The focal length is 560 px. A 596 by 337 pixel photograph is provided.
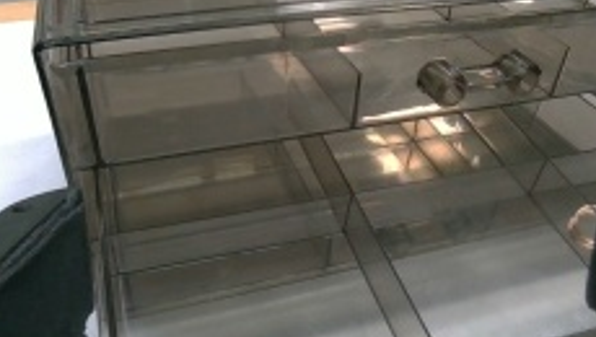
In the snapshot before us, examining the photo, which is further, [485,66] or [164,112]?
[485,66]

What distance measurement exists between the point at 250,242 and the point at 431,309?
0.072 metres

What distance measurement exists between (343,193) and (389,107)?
38 mm

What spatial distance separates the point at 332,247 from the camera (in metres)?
0.207

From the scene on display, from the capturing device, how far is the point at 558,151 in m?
0.221

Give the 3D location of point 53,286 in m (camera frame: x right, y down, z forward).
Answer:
(-0.034, 0.016, 0.075)

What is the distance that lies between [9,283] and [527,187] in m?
0.201

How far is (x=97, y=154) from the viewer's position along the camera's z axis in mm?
145

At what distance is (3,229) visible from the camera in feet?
0.244

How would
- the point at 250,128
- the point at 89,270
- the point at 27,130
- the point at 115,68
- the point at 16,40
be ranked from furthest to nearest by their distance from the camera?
1. the point at 16,40
2. the point at 27,130
3. the point at 250,128
4. the point at 115,68
5. the point at 89,270

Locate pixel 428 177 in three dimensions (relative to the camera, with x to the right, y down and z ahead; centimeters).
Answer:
(4.8, 0.3, 20.8)

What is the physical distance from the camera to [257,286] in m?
0.207

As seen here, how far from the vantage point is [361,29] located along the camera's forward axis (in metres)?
0.154

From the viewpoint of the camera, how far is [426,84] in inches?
6.52

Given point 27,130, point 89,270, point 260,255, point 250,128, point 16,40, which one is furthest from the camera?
point 16,40

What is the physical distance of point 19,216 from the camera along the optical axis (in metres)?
0.078

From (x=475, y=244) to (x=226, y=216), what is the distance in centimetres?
11.0

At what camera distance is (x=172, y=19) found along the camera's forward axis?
0.144 m

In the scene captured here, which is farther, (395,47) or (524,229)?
(524,229)

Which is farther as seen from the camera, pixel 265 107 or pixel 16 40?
pixel 16 40

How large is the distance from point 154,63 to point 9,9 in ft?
1.255

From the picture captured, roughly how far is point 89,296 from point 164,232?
0.090 metres

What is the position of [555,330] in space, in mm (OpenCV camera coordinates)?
(92, 58, 202)
